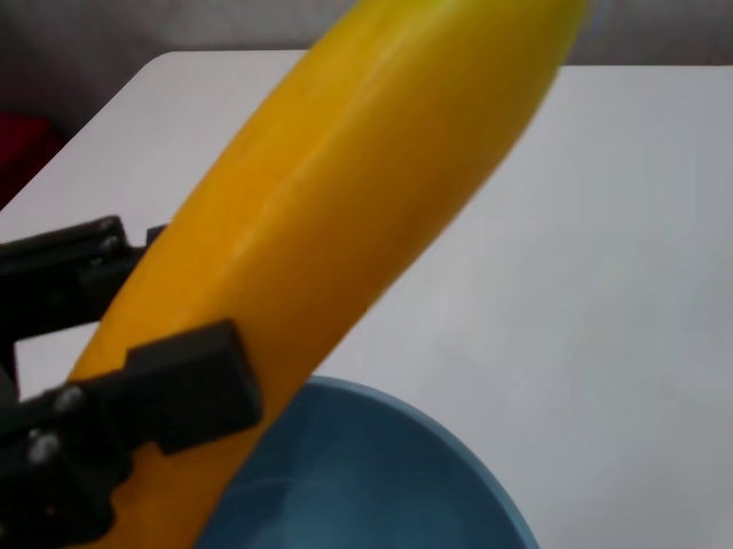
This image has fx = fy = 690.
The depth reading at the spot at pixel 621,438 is 12.4 inches.
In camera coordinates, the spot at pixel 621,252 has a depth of 15.1 inches.
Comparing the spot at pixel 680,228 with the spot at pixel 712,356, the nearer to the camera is the spot at pixel 712,356.
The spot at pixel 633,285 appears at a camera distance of 14.4 inches.
